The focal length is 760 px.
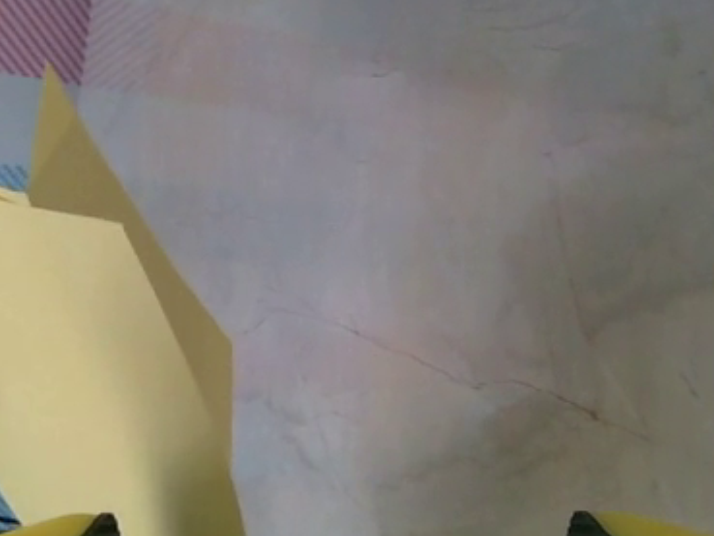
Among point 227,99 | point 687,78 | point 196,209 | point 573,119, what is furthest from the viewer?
point 196,209

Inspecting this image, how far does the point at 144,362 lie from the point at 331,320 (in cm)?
16.6

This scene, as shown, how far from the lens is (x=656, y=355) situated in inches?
5.73

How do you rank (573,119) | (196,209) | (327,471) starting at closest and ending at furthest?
(573,119)
(327,471)
(196,209)

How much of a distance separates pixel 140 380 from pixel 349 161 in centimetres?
16.8

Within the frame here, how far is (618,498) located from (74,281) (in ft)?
0.375

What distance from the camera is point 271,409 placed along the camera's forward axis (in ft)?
0.956

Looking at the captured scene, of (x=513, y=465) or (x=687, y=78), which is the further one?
(x=513, y=465)

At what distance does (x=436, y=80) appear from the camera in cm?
21.1

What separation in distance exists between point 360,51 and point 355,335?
92mm

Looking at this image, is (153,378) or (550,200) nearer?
(153,378)

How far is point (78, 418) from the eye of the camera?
10.7 cm

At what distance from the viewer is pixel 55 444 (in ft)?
0.383

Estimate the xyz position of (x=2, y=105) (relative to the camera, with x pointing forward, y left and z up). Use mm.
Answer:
(706, 336, 154)

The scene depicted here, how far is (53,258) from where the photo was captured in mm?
89

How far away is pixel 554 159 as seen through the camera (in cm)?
17.1

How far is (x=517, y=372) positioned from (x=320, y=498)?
0.105m

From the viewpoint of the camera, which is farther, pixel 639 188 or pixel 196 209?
pixel 196 209

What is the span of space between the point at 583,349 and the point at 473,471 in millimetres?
47

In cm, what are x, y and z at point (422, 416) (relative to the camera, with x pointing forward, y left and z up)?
(20.8, -1.8, -4.1)

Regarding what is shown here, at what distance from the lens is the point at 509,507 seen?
17.7cm

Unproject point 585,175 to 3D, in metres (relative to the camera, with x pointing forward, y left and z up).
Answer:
(0.163, -0.048, 0.020)

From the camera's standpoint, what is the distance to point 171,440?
9.3 centimetres
